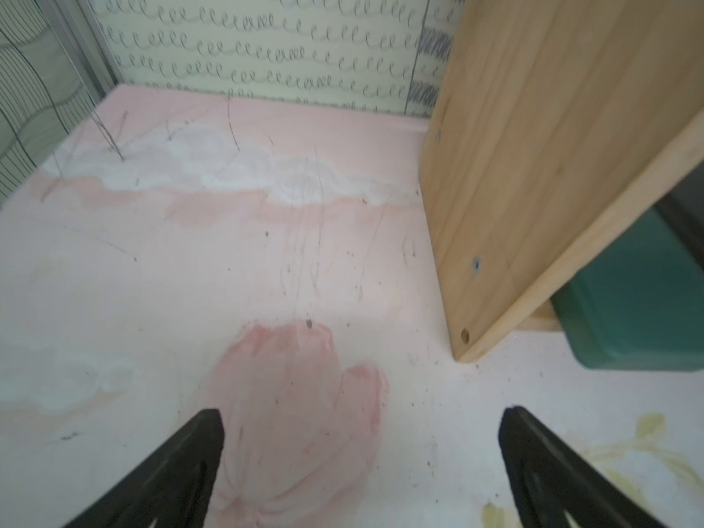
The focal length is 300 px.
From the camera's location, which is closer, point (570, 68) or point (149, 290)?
point (570, 68)

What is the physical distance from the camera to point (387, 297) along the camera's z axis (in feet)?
0.750

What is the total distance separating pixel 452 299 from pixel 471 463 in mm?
93

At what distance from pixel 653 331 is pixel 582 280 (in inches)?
1.26

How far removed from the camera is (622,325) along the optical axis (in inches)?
4.91

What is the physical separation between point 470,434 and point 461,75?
0.738 feet

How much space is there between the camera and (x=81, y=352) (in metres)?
0.190

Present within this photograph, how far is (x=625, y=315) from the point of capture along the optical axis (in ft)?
0.417

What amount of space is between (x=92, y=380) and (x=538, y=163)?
10.35 inches

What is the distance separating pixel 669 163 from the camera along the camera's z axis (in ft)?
0.258

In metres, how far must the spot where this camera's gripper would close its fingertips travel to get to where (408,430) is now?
0.098

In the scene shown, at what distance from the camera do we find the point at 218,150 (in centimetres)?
30.9

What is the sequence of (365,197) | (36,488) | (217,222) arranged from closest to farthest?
(36,488), (217,222), (365,197)

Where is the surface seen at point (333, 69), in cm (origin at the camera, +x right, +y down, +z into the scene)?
(-2.3, -23.5, 37.7)

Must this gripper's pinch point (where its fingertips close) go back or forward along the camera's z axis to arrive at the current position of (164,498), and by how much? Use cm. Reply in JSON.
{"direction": "back", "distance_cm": 2.4}

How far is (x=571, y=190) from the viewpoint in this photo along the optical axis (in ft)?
0.355

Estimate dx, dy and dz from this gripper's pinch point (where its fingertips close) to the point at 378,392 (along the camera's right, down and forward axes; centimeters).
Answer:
(1.4, 2.8, 9.3)

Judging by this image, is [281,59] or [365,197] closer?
[365,197]

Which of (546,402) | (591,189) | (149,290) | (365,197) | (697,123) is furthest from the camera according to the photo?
(365,197)

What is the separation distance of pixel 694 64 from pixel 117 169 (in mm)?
371

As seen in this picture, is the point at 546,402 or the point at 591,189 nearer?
the point at 591,189

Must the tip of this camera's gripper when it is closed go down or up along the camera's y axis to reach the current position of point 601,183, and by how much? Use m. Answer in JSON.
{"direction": "up", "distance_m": 0.074}

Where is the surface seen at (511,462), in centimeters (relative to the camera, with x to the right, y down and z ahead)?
(5.1, 5.9, 9.3)

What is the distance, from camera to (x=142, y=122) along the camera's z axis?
1.065ft

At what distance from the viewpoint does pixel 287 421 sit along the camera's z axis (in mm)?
176

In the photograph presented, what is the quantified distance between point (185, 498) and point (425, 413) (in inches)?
5.43

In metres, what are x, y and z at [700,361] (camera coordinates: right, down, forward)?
(0.154, 0.040, 0.126)
